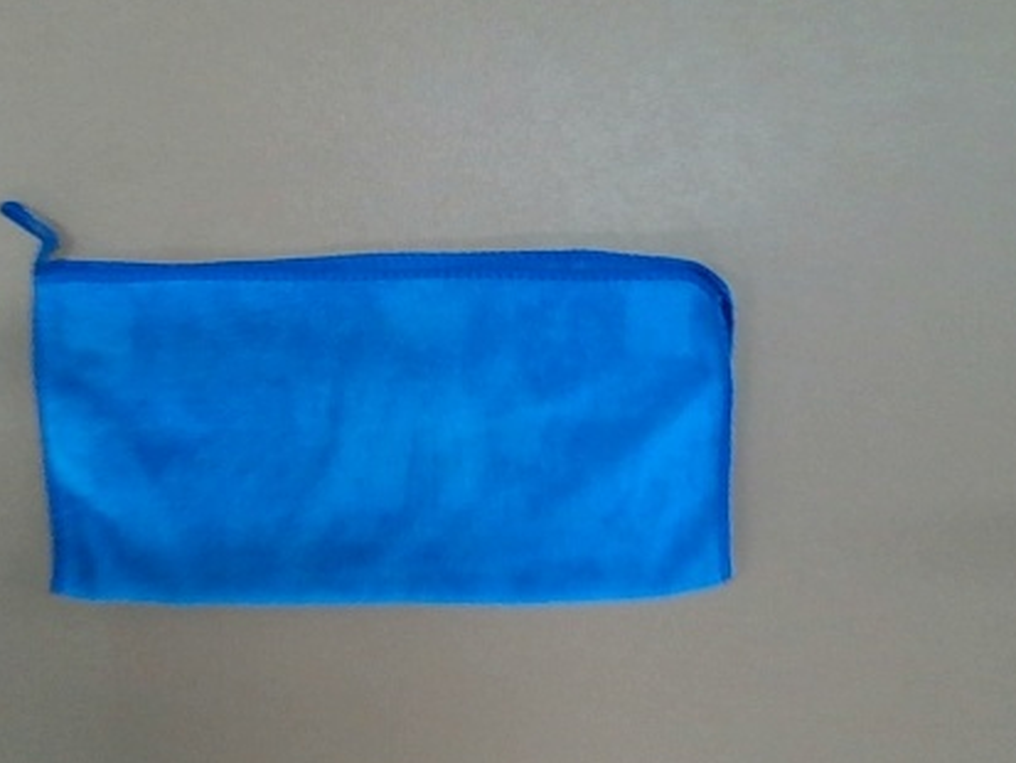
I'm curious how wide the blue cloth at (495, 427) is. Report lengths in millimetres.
150
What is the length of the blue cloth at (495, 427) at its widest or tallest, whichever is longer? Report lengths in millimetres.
291
